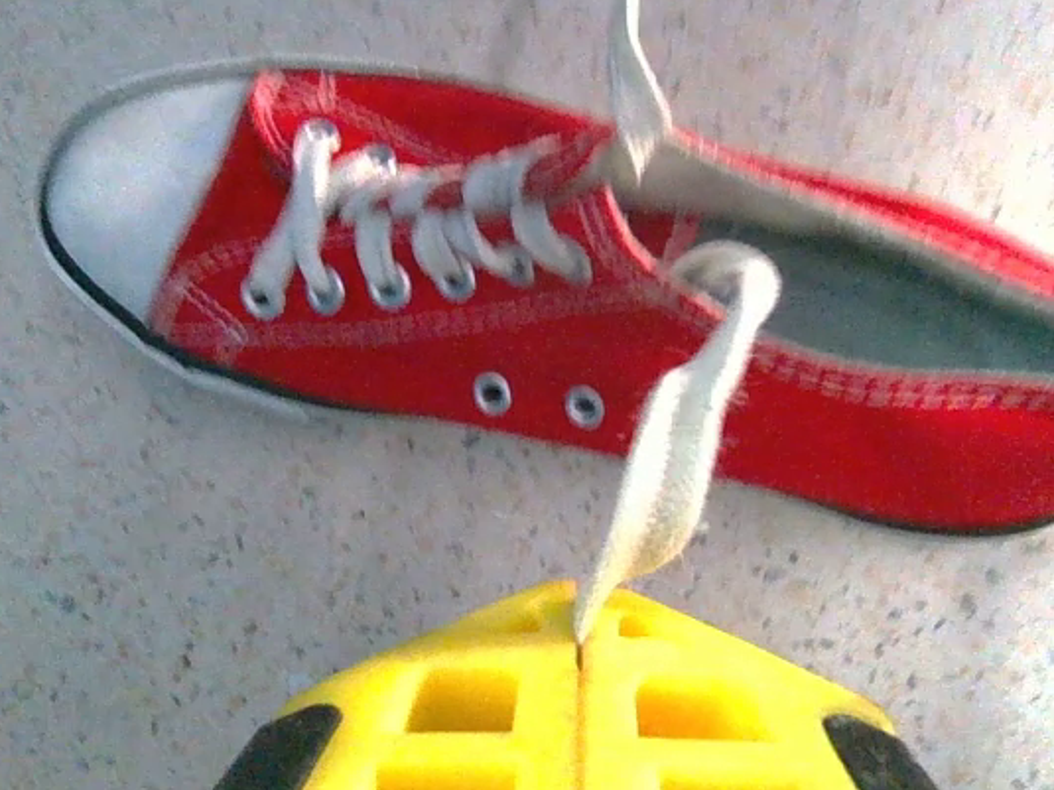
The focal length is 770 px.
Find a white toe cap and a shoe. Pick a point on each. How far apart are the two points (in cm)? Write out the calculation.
White toe cap: at (129, 176), depth ~ 17.7 cm
Shoe: at (326, 233), depth ~ 16.6 cm
Gap across the image ~ 5.2 cm
Depth gap = 17.7 - 16.6 = 1.1 cm
Distance = sqrt(gap across the image**2 + depth gap**2) = sqrt(5.2**2 + 1.1**2) = 5.3 cm
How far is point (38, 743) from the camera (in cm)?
19.5
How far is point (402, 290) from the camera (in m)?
0.159
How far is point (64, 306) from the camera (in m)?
0.227
